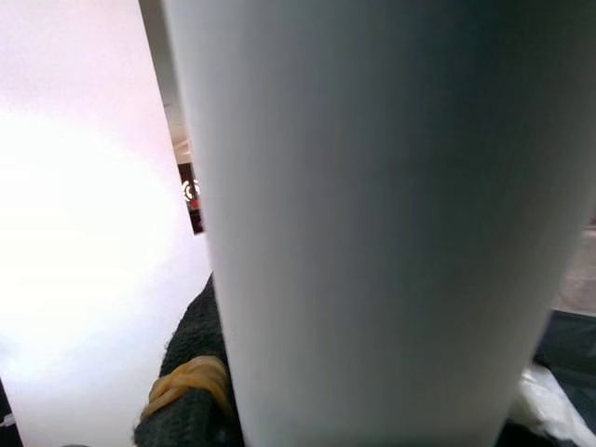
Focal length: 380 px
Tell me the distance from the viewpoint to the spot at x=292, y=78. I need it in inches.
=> 1.5
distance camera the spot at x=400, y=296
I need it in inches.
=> 1.7
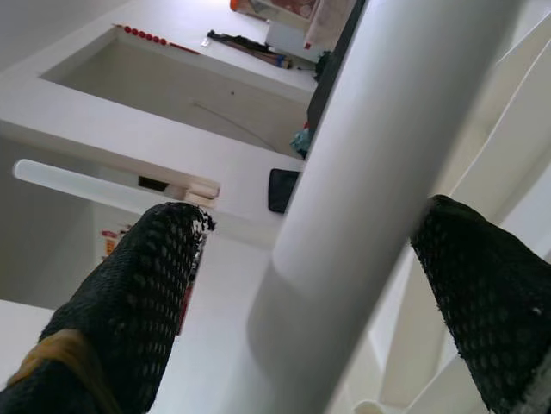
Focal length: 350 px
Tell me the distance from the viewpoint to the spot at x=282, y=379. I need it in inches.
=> 2.8
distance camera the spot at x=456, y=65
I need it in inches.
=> 2.6
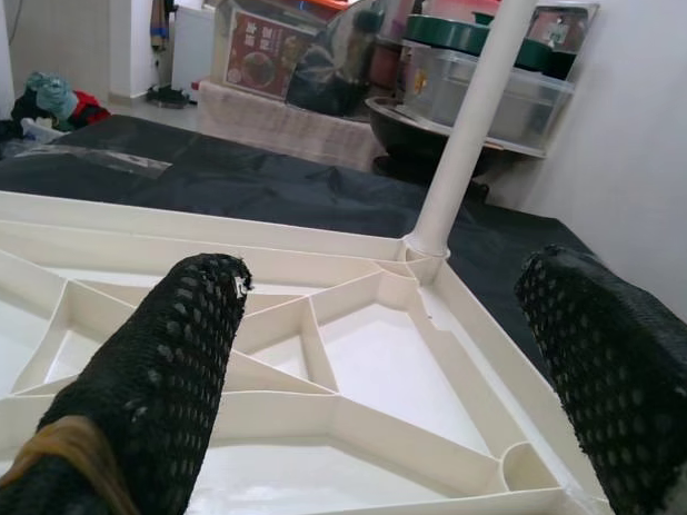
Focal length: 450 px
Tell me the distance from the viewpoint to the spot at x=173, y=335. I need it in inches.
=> 2.7
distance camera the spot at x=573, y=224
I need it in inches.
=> 32.3
